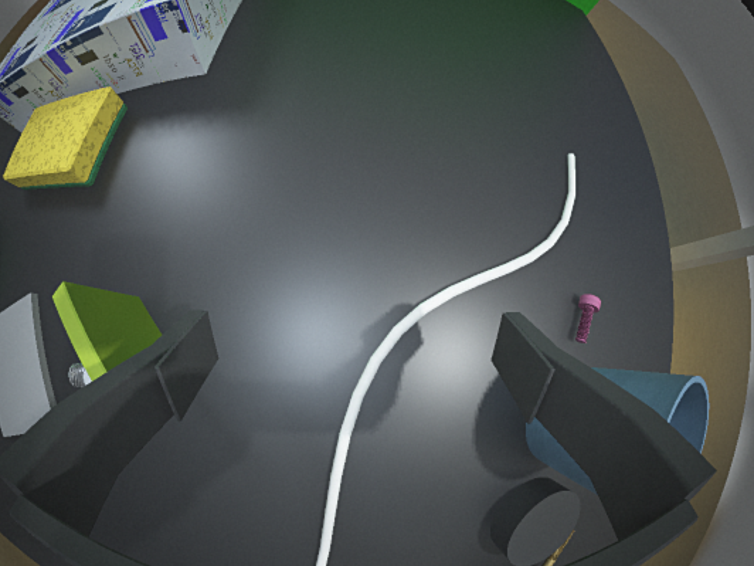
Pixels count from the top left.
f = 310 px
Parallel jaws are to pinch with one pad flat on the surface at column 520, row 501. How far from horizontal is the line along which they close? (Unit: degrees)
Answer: 0 deg.
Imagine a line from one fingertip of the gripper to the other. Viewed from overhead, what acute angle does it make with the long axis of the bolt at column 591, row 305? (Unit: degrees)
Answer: 66 deg.
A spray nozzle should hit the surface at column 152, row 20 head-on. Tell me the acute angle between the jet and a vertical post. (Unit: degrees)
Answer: 90 deg.
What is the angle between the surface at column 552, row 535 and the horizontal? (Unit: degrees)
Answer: 0 deg.
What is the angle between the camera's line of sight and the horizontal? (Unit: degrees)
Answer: 77 deg.
